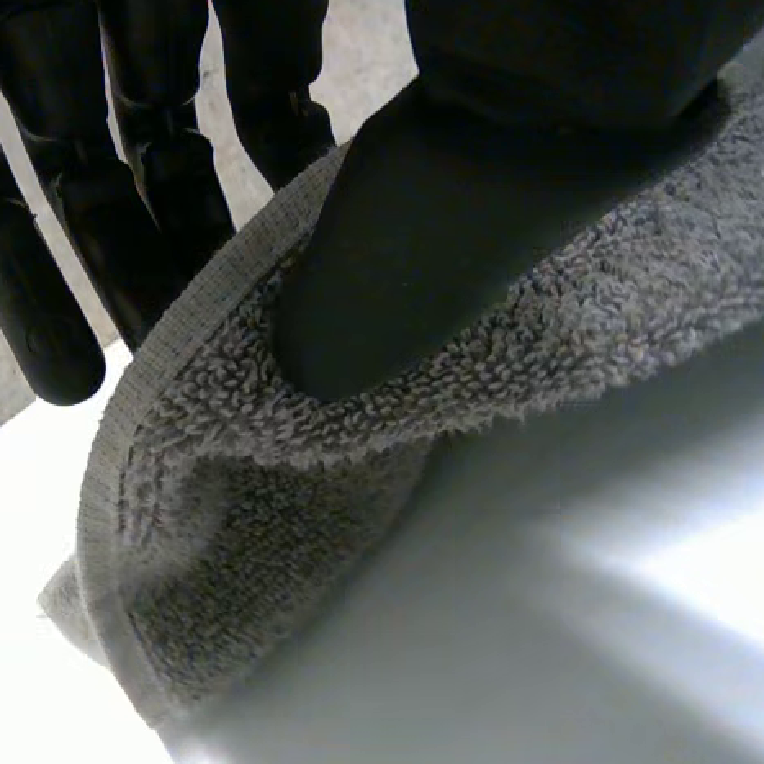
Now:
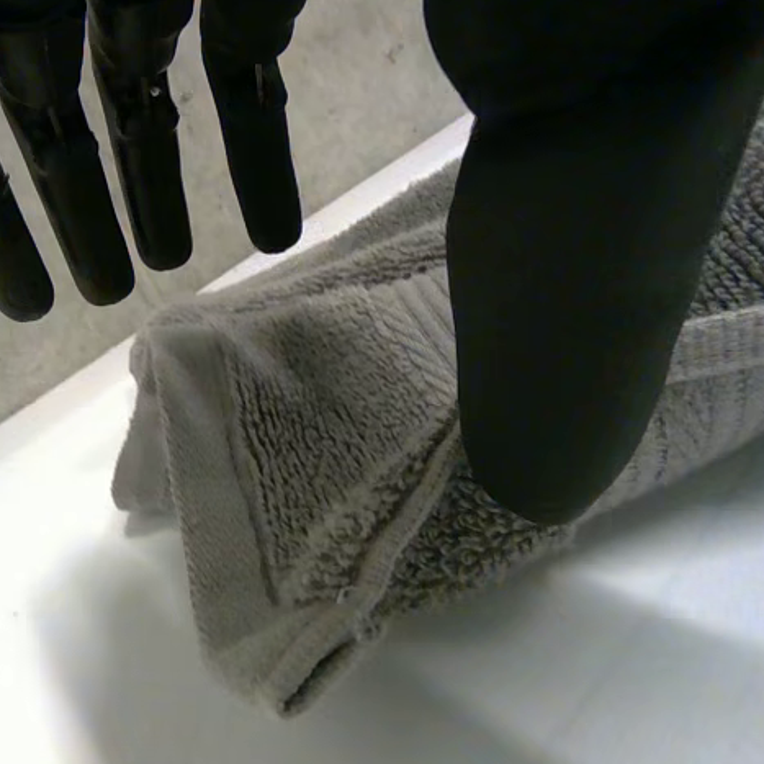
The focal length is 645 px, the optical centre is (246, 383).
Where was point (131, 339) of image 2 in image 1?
hidden
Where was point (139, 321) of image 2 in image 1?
hidden
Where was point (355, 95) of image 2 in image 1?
[384, 50]
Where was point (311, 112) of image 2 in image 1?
[336, 72]
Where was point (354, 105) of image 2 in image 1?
[382, 61]
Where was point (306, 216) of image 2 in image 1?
hidden
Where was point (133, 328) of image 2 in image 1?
hidden
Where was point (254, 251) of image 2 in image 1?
hidden
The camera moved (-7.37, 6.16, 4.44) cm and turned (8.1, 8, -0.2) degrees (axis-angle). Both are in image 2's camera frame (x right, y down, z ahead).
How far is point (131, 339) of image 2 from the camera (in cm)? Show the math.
Same point in image 1: hidden, so can't triangulate
Depth: about 61.2 cm
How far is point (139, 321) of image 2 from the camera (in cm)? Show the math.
Same point in image 1: hidden, so can't triangulate
Depth: about 62.7 cm
